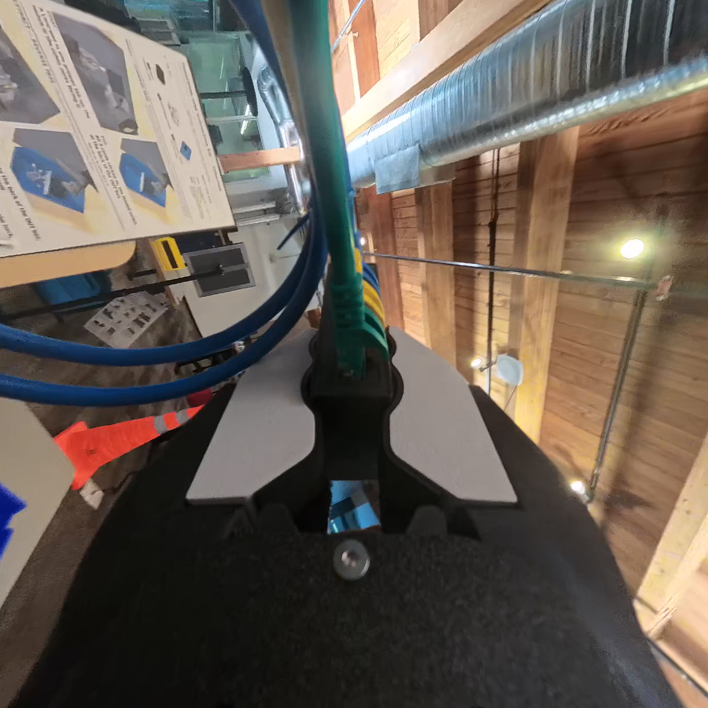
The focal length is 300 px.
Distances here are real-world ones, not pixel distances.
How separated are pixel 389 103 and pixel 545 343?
258.6 centimetres

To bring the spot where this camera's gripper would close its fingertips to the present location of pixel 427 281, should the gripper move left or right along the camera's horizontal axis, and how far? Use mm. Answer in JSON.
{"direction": "right", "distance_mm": 829}

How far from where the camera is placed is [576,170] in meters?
2.021

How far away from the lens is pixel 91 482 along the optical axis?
1706 mm

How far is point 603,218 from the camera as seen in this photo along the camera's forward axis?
1.969m

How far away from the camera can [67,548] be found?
1.405 m

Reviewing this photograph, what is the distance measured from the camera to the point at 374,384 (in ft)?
0.286

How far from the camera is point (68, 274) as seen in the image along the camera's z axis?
420 mm

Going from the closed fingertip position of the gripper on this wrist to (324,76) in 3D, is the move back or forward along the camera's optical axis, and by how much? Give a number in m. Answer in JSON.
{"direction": "back", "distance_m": 0.089}

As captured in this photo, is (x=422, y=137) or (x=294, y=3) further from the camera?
(x=422, y=137)

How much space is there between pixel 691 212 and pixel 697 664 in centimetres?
337.9

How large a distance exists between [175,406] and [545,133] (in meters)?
4.131

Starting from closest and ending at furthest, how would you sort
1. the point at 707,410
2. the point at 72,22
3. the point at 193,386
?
the point at 193,386 → the point at 72,22 → the point at 707,410

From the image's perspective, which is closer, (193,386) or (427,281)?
(193,386)

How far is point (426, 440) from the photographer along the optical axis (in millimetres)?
75

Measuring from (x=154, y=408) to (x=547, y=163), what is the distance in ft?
12.560

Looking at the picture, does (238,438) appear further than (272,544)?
Yes

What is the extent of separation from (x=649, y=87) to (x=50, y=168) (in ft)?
5.733

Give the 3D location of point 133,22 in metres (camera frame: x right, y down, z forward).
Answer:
(-0.964, -1.452, 1.300)

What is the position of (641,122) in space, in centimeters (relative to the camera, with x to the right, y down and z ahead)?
(161.0, -129.8, 166.4)

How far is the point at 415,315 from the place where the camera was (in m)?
4.537

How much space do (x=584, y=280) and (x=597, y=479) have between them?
1.944 metres

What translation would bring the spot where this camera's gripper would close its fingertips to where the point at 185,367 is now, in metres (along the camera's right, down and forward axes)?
(-2.527, 0.217, 4.308)

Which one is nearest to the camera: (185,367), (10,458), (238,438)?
(238,438)

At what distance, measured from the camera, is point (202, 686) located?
0.037 m

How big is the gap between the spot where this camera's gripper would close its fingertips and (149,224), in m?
0.524

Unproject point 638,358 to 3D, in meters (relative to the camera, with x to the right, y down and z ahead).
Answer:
(1.956, 0.029, 2.042)
